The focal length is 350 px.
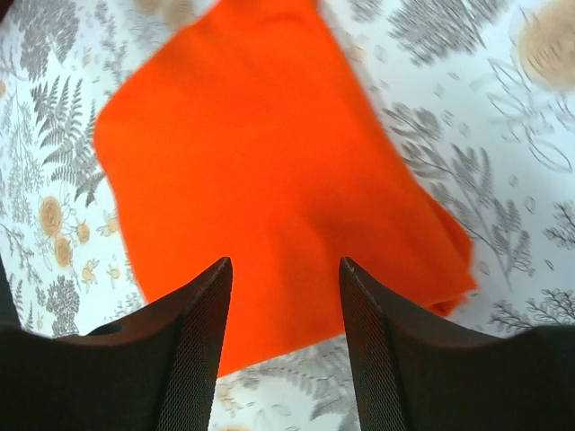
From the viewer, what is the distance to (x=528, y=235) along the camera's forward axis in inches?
6.64

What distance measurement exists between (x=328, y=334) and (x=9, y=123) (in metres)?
0.423

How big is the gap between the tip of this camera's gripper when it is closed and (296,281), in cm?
5.8

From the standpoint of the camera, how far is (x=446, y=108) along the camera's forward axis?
18.4cm

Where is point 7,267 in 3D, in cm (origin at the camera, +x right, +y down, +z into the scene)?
(-32.2, 5.5, 40.1)

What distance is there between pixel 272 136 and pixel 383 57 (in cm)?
7.6

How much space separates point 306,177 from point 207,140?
0.239 ft

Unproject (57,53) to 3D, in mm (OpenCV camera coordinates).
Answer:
(-228, -164, 345)

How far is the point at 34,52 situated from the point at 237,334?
1.204ft

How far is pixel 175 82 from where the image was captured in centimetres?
23.4

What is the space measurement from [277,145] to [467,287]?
12.6 cm

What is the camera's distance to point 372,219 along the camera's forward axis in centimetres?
18.4

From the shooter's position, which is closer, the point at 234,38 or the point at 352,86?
the point at 352,86

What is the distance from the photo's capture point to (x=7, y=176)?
396 mm

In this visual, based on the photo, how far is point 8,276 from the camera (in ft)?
1.313

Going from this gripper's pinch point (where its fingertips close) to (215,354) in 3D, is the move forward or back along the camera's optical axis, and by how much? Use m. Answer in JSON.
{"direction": "back", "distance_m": 0.035}

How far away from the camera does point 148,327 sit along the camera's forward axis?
77mm

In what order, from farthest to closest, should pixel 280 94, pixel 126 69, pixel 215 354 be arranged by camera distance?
pixel 126 69 → pixel 280 94 → pixel 215 354

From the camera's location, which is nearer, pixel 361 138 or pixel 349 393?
pixel 361 138

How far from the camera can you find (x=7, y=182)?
0.396 meters

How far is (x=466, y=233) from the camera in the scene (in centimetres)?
18.1

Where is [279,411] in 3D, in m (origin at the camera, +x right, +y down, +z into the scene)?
(-0.005, 0.129, 0.236)

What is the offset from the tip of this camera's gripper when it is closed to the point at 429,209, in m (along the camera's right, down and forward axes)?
(0.072, -0.024, 0.026)

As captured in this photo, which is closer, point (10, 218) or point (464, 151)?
point (464, 151)

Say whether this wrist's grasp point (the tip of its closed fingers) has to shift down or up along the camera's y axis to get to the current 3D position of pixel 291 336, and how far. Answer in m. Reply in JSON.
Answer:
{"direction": "down", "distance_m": 0.050}

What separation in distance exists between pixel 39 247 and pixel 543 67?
44.6 cm

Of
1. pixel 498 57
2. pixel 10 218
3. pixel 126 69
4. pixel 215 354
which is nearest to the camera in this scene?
pixel 215 354
